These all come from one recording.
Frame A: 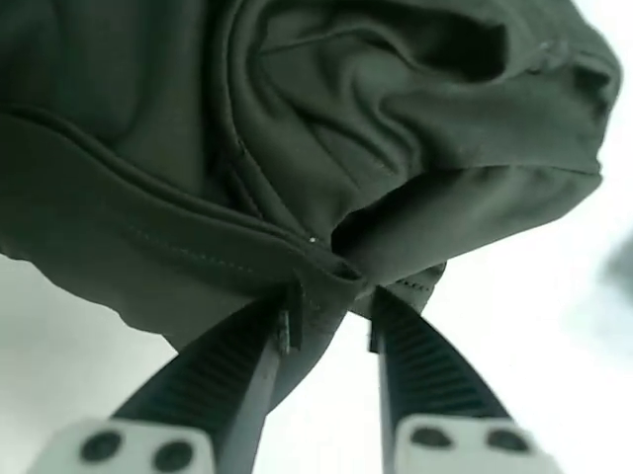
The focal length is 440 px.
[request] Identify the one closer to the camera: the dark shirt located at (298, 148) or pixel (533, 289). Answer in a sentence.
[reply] The closer one is the dark shirt located at (298, 148).
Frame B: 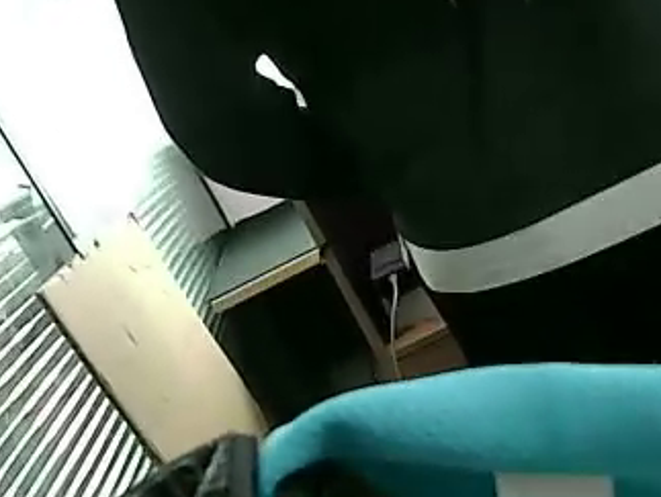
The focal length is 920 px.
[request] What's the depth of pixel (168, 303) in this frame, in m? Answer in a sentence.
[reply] It's about 2.272 m away.
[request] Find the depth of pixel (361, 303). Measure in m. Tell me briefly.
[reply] Depth: 2.434 m.
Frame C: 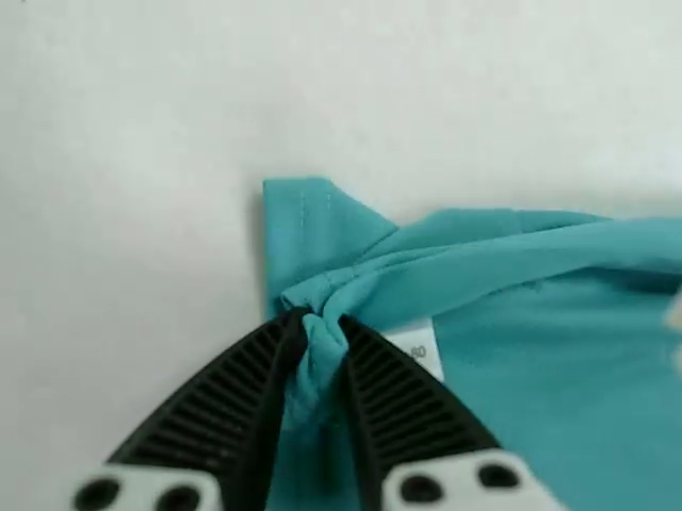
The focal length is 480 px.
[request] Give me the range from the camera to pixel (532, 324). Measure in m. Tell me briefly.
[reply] Depth: 0.139 m.
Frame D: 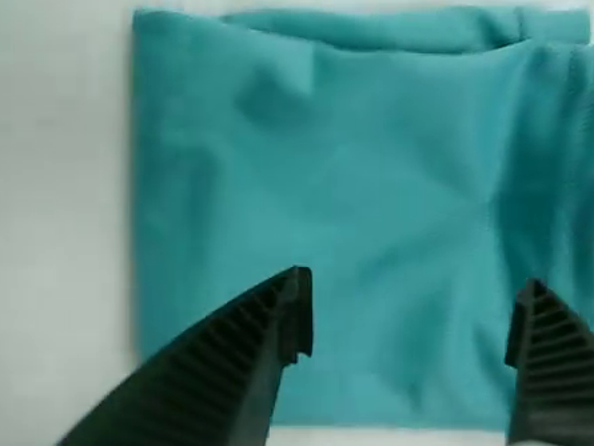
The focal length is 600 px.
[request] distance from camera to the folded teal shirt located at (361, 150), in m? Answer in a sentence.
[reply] I'd estimate 0.202 m.
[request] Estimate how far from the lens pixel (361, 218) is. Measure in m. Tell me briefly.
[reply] Looks like 0.203 m.
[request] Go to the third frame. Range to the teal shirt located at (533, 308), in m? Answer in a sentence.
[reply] I'd say 0.138 m.
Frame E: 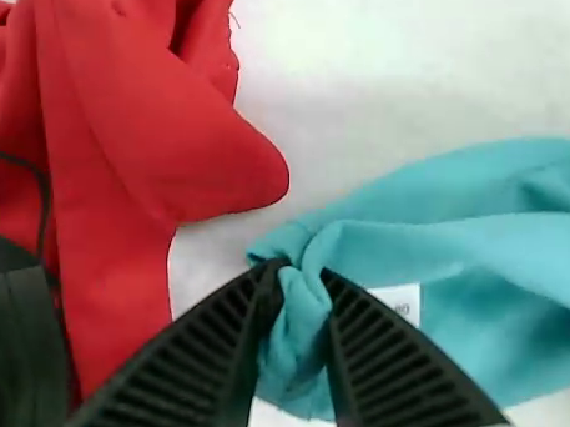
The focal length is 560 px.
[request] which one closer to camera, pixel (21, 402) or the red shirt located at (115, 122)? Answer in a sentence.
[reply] That would be the red shirt located at (115, 122).
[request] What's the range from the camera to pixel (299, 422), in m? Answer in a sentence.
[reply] The camera is 0.238 m from pixel (299, 422).
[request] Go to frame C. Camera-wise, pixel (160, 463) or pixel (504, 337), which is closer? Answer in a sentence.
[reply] Pixel (160, 463) is nearer.
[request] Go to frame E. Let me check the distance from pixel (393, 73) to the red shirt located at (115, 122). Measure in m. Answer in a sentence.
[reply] It comes to 0.094 m.
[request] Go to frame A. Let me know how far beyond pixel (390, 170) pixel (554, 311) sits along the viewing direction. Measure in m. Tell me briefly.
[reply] Roughly 0.038 m farther from the camera.
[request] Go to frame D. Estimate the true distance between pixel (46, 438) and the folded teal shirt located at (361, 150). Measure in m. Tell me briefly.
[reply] 0.158 m or so.
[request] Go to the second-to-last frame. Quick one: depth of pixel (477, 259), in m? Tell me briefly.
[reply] Maybe 0.204 m.
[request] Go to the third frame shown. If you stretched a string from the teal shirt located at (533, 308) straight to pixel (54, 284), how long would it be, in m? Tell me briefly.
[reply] Around 0.136 m.
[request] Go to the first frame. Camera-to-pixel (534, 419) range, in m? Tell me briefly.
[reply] 0.179 m.
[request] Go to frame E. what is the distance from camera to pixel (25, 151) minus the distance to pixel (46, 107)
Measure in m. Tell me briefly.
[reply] Roughly 0.028 m farther from the camera.
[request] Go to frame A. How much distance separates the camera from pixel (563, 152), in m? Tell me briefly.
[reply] Somewhere near 0.116 m.
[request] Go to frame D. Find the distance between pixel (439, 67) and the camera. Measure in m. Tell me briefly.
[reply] Depth: 0.195 m.
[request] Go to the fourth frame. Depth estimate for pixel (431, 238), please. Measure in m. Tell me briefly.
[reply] Estimated at 0.205 m.
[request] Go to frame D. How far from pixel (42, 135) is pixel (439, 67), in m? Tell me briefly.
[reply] About 0.140 m.
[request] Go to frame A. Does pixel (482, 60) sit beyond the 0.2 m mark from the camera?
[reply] No.
